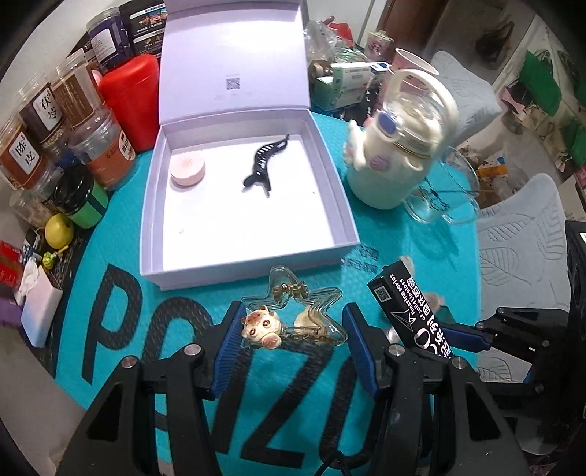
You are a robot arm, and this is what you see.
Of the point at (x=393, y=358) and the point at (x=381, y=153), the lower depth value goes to the point at (x=393, y=358).
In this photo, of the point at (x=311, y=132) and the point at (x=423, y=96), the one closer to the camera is the point at (x=423, y=96).
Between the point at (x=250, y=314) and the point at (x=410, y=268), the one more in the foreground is the point at (x=250, y=314).
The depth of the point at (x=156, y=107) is 24.7 centimetres.
